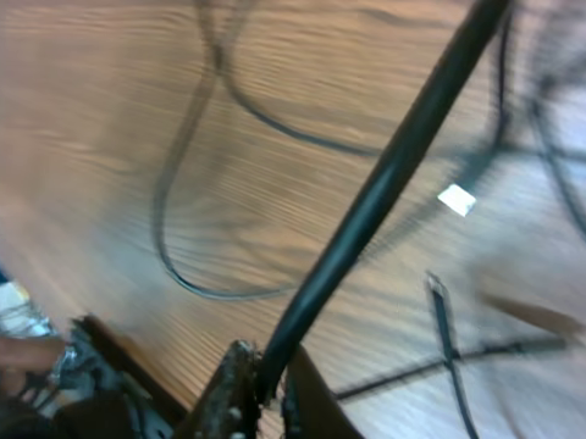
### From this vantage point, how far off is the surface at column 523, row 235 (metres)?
0.209 metres or so.

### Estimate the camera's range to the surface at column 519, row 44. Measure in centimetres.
Roughly 20.8 centimetres.

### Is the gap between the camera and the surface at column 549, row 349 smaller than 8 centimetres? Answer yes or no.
No.

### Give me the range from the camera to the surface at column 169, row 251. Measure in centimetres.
Close to 38.2 centimetres.

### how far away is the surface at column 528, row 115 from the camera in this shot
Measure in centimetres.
Roughly 20.6 centimetres.

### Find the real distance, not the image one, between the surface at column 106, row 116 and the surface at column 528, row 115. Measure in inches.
16.3 inches or so.

